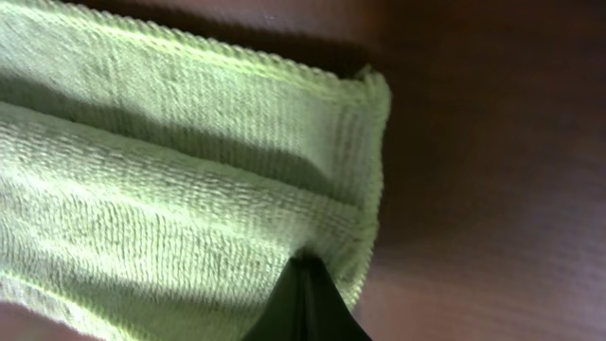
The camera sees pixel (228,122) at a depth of 80 millimetres.
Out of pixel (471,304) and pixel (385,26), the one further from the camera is pixel (471,304).
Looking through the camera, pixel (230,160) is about 85 millimetres away.
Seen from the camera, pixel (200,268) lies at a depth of 103 millimetres.
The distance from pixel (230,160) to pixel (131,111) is 31 millimetres.
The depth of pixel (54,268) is 120 millimetres.
